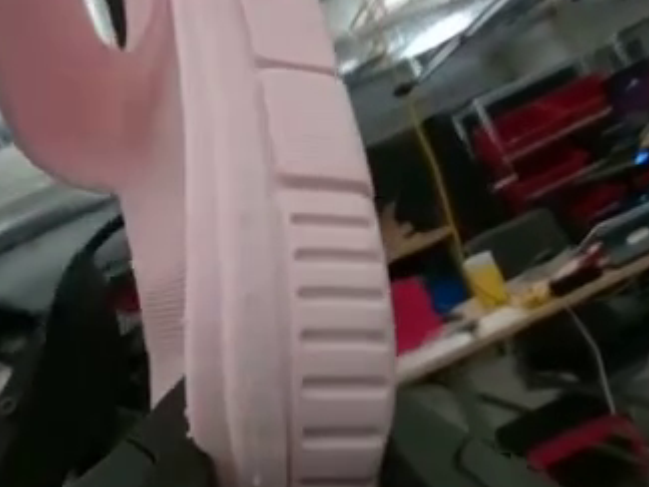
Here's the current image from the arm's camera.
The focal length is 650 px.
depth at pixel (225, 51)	0.08 m
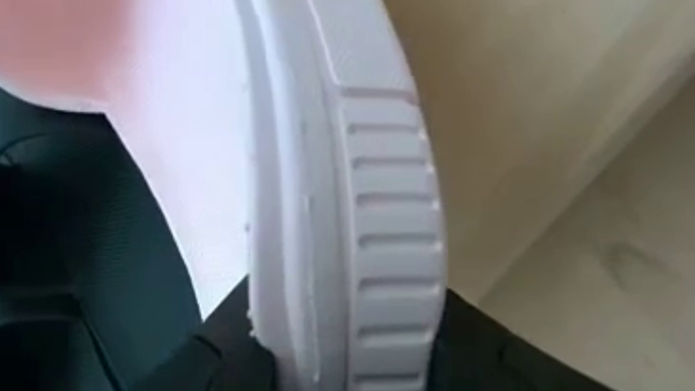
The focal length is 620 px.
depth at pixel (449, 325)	0.08 m
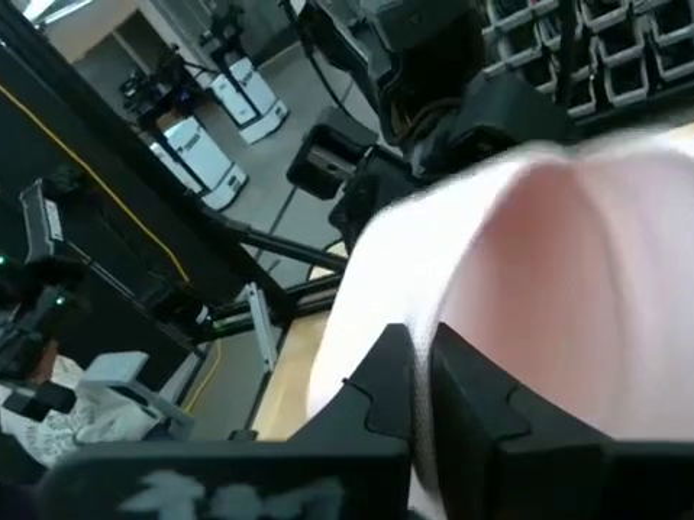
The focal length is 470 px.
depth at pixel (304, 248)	0.77 m
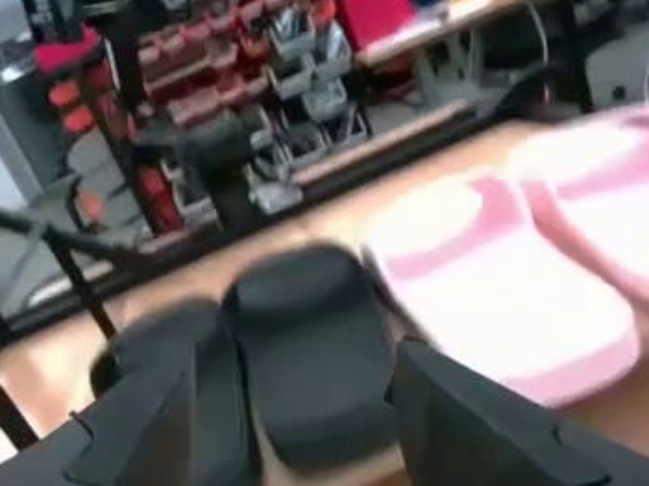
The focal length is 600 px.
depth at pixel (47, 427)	0.50 m
